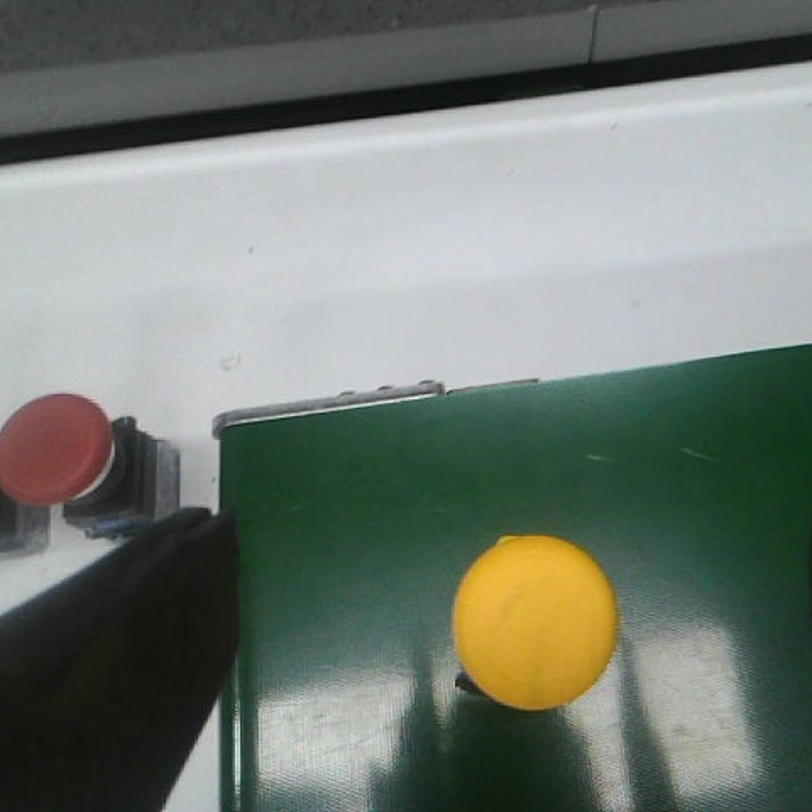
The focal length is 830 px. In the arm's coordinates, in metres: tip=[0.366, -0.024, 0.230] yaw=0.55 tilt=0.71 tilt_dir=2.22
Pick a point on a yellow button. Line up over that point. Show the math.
Yellow button: pixel (533, 609)
Where the gripper would land: (535, 630)
Offset right in the image ≈ 0.000 m
Offset up in the image ≈ 0.004 m
Image right, in the arm's axes = (cos(yaw), sin(yaw)) = (cos(0.55), sin(0.55)) = (0.853, 0.523)
Image up, in the arm's axes = (-sin(yaw), cos(yaw)) = (-0.523, 0.853)
Move = offset right × image right + offset up × image up = 0.000 × (0.853, 0.523) + 0.004 × (-0.523, 0.853) = (-0.002, 0.003) m
New position = tip + move = (0.366, -0.024) + (-0.002, 0.003) = (0.364, -0.021) m
Distance to move = √((-0.002)² + 0.003²) = 0.004 m
Lined up already (within 0.02 m)? 0.004 < 0.02, so yes
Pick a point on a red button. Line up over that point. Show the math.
Red button: pixel (53, 449)
Where the gripper would land: (535, 630)
Offset right in the image ≈ -0.162 m
Offset up in the image ≈ 0.058 m
Image right, in the arm's axes = (cos(yaw), sin(yaw)) = (cos(0.55), sin(0.55)) = (0.853, 0.523)
Image up, in the arm's axes = (-sin(yaw), cos(yaw)) = (-0.523, 0.853)
Move = offset right × image right + offset up × image up = -0.162 × (0.853, 0.523) + 0.058 × (-0.523, 0.853) = (-0.169, -0.035) m
New position = tip + move = (0.366, -0.024) + (-0.169, -0.035) = (0.197, -0.059) m
Distance to move = √((-0.169)² + (-0.035)²) = 0.173 m
Lined up already (within 0.02 m)? 0.173 ≥ 0.02, so no
